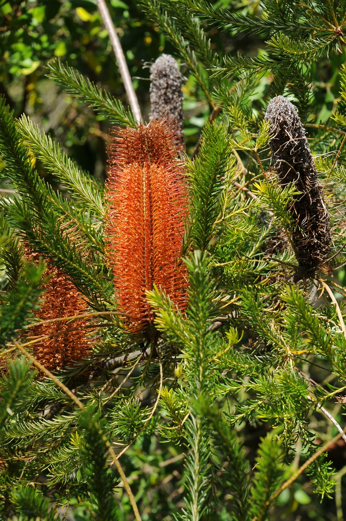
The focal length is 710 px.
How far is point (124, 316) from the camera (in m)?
0.634
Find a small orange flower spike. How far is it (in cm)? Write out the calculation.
Location: (145, 218)
Endpoints: (142, 331), (152, 120)
Apparent size = √((152 − 142)² + (331 − 120)²) = 211 px
Real size ≈ 19.0 cm
Depth = focal length × real size / apparent size = 710 × 19.0 / 211 = 63.9 cm
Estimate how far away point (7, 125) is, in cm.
56.0
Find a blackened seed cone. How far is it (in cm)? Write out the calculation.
Location: (304, 183)
Endpoints: (279, 96), (313, 274)
Apparent size = √((313 − 279)² + (274 − 96)²) = 181 px
Real size ≈ 16.2 cm
Depth = focal length × real size / apparent size = 710 × 16.2 / 181 = 63.5 cm
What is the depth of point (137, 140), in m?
0.660
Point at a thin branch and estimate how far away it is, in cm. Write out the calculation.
Location: (75, 318)
Endpoints: (15, 329), (129, 315)
Apparent size = √((129 − 15)² + (329 − 315)²) = 115 px
Real size ≈ 9.6 cm
Depth = focal length × real size / apparent size = 710 × 9.6 / 115 = 59.3 cm
